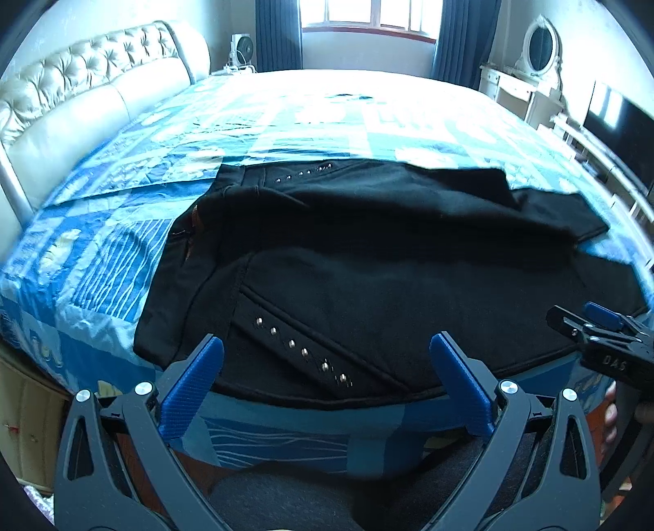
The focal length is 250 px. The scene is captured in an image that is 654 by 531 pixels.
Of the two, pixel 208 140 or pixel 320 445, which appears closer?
pixel 320 445

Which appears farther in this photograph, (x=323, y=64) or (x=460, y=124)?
(x=323, y=64)

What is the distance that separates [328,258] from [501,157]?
21.34 inches

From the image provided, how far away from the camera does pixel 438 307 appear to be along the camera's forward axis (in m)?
0.21

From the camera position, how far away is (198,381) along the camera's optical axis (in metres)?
0.08

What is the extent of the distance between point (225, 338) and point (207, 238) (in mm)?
121

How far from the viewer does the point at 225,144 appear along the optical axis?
0.46m

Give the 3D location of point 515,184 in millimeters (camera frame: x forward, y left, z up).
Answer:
(385, -380, 162)

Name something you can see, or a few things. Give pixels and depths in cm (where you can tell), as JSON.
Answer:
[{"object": "bed", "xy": [286, 123], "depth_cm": 52.3}, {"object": "blue patchwork quilt", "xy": [102, 262]}]

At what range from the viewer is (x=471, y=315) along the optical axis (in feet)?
0.67

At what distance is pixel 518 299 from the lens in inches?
8.52

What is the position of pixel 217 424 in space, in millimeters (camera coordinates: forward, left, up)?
(196, 109, -159)

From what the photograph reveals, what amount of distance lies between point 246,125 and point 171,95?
3.127ft

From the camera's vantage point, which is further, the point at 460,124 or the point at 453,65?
the point at 453,65

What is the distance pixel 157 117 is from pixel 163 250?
2.933ft

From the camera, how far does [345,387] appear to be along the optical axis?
167 mm

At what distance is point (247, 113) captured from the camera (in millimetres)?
599

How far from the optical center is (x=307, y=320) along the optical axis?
0.649 ft
